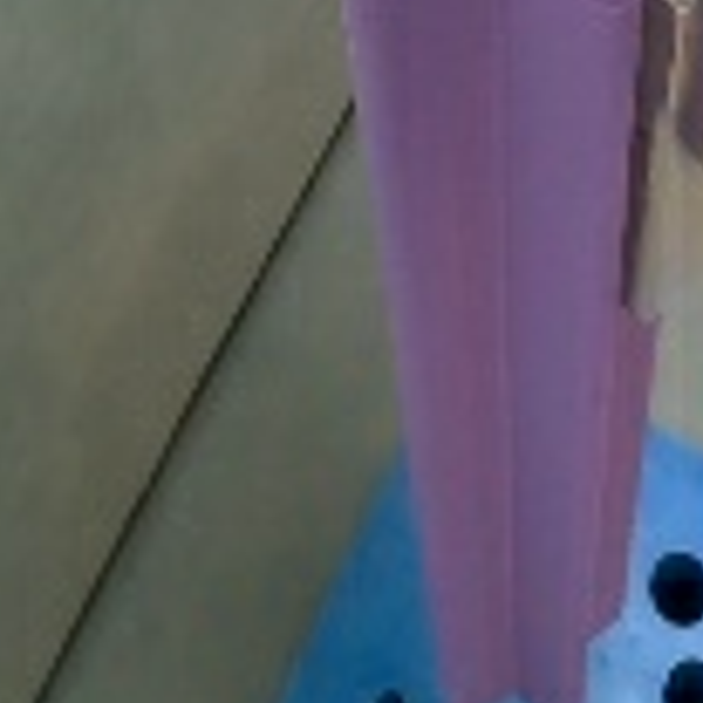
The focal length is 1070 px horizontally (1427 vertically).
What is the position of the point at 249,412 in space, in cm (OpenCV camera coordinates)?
(-3.8, 1.8, 42.2)

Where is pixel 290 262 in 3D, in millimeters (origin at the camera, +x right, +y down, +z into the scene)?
(-24, -27, 452)

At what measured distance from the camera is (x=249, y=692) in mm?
371

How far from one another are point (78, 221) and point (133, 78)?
4.8 cm

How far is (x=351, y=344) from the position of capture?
0.430m

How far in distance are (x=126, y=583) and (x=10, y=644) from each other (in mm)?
43

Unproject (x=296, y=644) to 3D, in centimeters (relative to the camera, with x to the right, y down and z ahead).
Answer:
(-1.8, 7.7, 37.6)

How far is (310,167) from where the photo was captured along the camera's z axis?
1.517 ft

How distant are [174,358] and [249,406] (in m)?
0.031

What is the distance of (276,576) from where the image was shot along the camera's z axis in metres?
0.389

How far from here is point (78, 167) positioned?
401 mm

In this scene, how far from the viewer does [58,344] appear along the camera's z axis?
390 millimetres

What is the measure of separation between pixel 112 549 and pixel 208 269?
8.9cm

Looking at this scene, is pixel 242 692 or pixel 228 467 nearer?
pixel 242 692

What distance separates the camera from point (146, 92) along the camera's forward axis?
0.419 metres

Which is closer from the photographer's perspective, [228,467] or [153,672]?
[153,672]

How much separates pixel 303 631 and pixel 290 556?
23mm

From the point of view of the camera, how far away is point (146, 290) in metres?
0.412

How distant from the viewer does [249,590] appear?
389 mm

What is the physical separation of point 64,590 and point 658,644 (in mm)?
203
